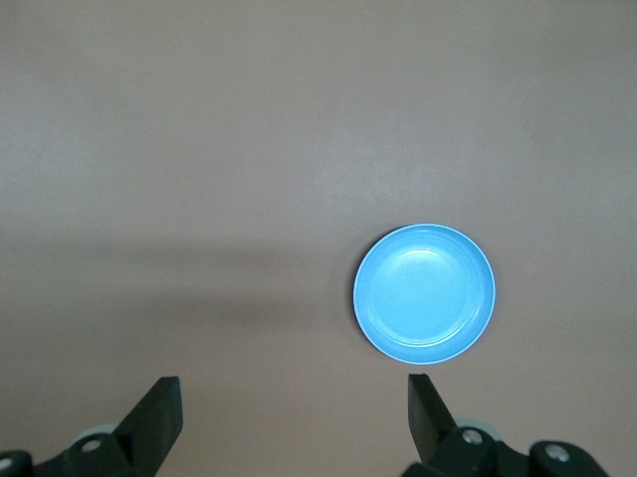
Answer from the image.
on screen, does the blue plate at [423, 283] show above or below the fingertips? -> above
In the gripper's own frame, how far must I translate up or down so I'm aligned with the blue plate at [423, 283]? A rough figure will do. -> down 5 centimetres
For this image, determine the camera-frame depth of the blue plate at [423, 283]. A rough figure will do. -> 55 centimetres
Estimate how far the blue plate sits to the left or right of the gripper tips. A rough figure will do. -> right 16 centimetres
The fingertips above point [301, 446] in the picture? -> yes
